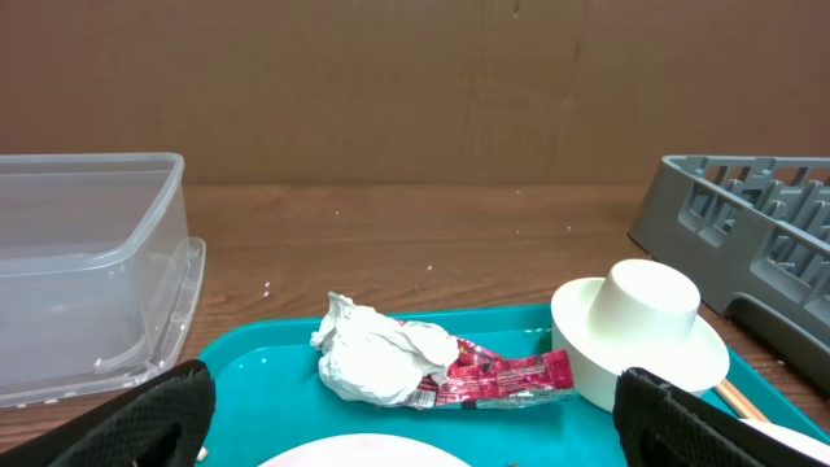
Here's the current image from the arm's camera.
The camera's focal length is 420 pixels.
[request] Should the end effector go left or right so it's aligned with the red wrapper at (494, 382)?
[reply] Right!
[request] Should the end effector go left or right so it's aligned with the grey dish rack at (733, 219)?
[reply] Right!
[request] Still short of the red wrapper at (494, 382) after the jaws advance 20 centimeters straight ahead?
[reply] No
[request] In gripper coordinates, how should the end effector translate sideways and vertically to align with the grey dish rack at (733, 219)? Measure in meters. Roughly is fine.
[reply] You'd move 0.31 meters to the right and 0.09 meters down.
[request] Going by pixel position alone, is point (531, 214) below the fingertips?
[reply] No.
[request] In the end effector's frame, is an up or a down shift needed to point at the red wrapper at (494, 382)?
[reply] To aim directly at the red wrapper at (494, 382), the end effector must shift, in its own frame, down.
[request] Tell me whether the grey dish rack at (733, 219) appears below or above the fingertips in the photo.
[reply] In the photo, the grey dish rack at (733, 219) is above the fingertips.
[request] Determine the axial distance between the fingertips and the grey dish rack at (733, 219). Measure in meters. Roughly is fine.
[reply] I'd say 0.30 meters.
